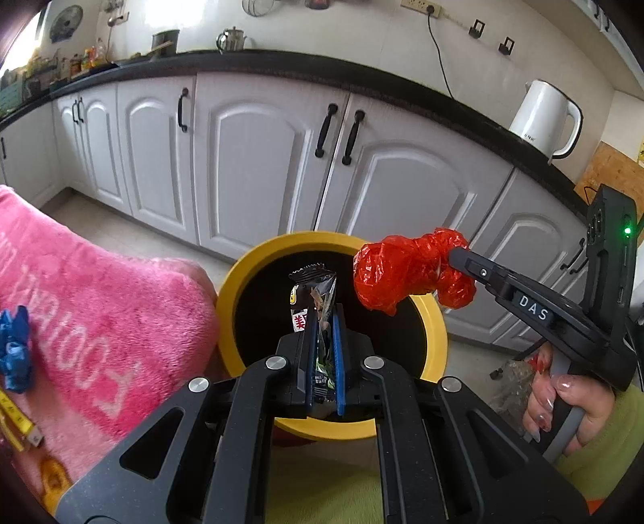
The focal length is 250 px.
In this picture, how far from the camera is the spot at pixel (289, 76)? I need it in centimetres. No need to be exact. 41
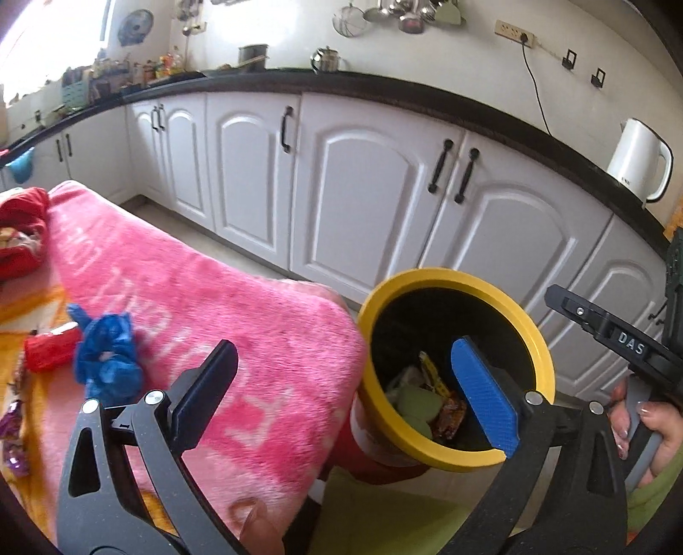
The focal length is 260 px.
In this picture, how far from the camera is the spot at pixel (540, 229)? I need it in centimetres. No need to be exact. 45
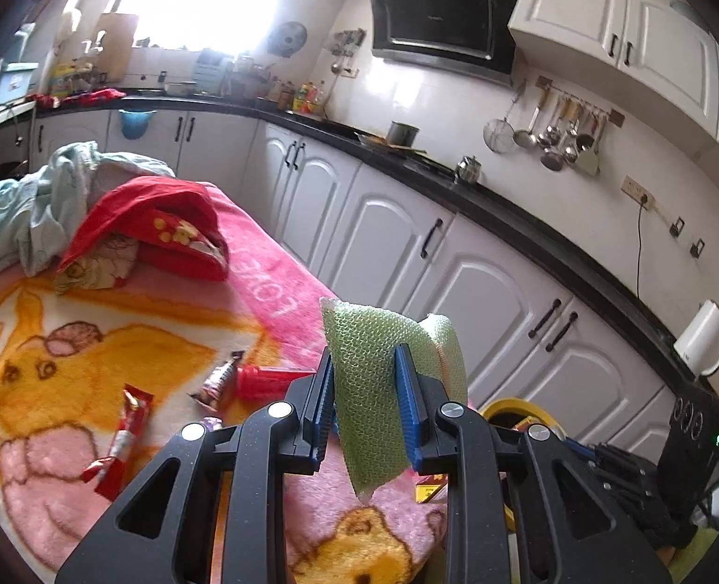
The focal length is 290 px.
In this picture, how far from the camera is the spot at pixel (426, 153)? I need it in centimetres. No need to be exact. 133
